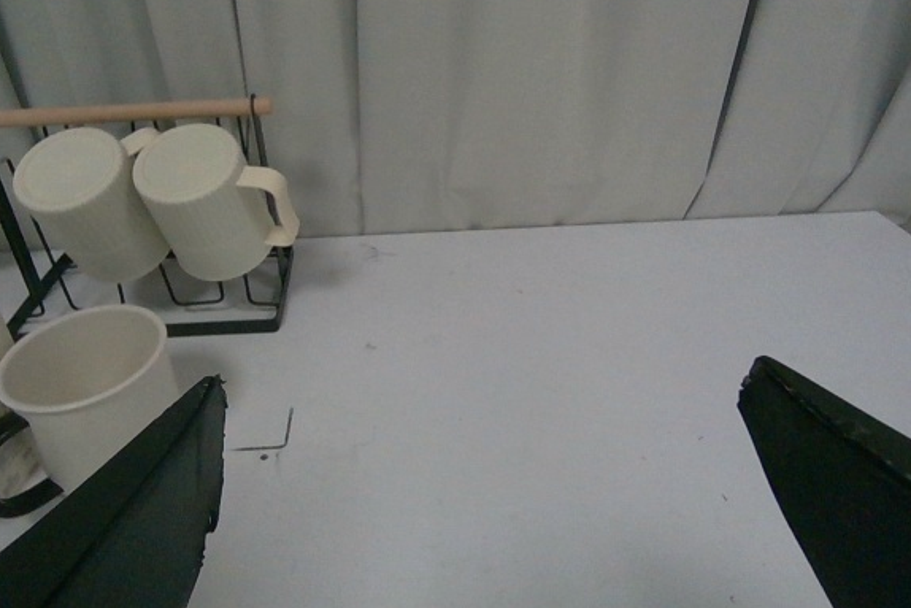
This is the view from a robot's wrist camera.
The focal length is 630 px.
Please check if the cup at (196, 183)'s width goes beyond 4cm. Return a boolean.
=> true
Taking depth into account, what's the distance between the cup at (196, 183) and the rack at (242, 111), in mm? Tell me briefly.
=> The cup at (196, 183) and the rack at (242, 111) are 93mm apart.
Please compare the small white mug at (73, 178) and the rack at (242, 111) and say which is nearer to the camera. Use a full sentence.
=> For the small white mug at (73, 178) versus the rack at (242, 111), closer to the camera is the small white mug.
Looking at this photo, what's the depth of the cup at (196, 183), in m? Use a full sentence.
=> Seen from the camera, the cup at (196, 183) lies at a depth of 0.427m.
